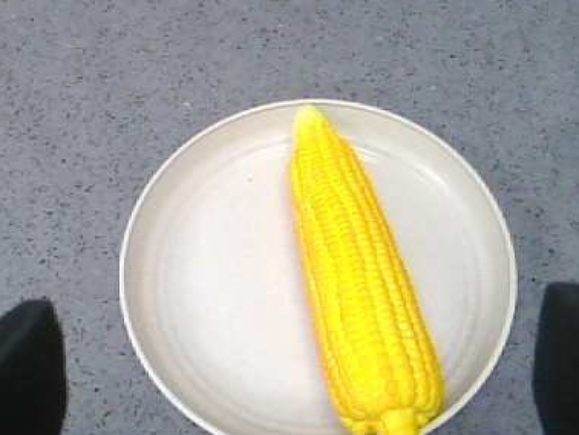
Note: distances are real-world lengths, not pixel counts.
The vector from pixel column 28, row 414 to pixel column 225, row 183 has a length of 314 millimetres.
Between pixel column 510, row 153 and pixel column 130, row 279, the object deeper in the scene is pixel column 510, row 153.
The depth at pixel column 193, row 137 is 451 millimetres.
From where the picture was taken, pixel column 225, row 183 is about 420 millimetres away.
Measured from the camera, pixel column 28, row 414 is 109 millimetres away.
